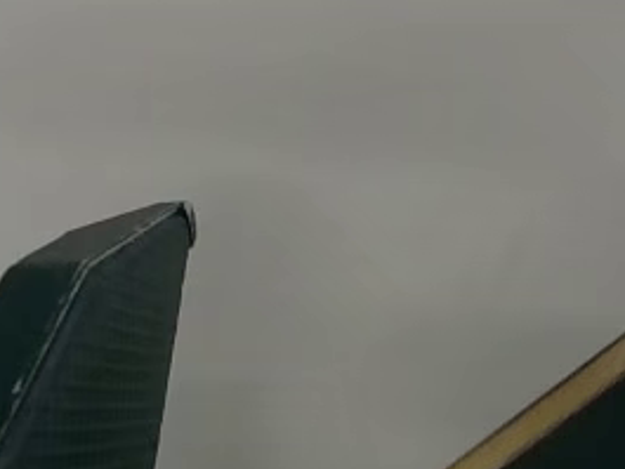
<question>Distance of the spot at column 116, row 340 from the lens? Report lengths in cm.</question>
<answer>approx. 8 centimetres</answer>
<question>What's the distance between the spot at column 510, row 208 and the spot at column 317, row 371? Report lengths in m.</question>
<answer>approx. 0.03 metres</answer>
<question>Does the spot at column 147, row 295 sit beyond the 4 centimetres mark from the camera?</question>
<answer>yep</answer>
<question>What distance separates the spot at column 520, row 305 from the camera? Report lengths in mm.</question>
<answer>approx. 114 millimetres</answer>
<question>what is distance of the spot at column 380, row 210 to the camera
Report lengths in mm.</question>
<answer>approx. 123 millimetres</answer>
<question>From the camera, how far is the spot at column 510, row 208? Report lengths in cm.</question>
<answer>approx. 12 centimetres</answer>
